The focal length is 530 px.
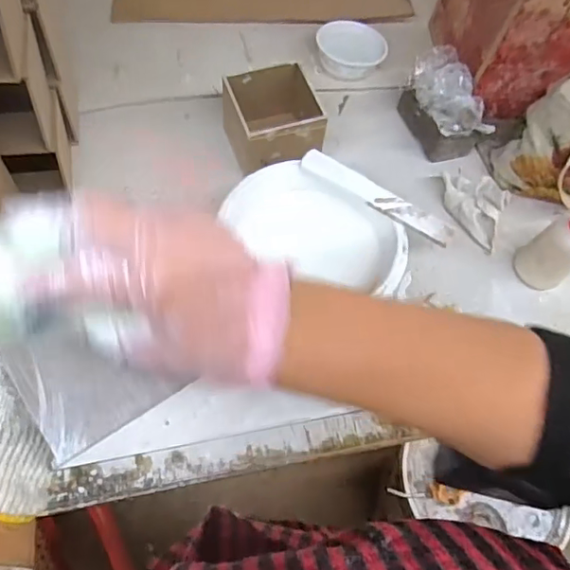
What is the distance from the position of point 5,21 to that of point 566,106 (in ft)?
2.10

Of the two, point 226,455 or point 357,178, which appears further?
point 357,178

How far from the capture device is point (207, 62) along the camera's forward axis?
84.5cm

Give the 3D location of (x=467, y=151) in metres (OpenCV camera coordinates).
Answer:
(0.278, -0.205, 0.820)

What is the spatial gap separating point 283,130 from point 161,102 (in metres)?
0.25

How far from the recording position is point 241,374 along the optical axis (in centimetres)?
24.5

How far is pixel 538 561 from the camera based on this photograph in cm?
22.3

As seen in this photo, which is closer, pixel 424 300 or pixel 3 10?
pixel 3 10

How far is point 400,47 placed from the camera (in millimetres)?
946

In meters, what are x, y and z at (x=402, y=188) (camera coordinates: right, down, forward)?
(0.172, -0.142, 0.785)

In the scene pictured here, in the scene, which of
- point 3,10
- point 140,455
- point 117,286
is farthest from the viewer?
point 140,455

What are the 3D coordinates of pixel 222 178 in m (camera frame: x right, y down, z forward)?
(-0.092, -0.156, 0.766)

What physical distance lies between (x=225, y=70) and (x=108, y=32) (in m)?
0.21

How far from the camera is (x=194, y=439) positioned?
23.05 inches

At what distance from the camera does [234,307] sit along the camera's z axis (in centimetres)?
23.8

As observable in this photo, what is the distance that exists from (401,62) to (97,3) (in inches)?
21.49

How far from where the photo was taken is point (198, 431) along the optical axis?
23.13 inches

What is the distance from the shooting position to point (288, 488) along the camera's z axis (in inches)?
49.32

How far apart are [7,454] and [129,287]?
12.9 cm

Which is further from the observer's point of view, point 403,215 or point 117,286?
point 403,215

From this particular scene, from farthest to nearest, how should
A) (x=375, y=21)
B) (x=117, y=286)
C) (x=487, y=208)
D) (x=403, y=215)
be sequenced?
(x=375, y=21)
(x=487, y=208)
(x=403, y=215)
(x=117, y=286)

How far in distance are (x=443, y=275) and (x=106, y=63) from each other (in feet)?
2.00

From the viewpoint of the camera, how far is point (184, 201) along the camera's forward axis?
2.443 ft
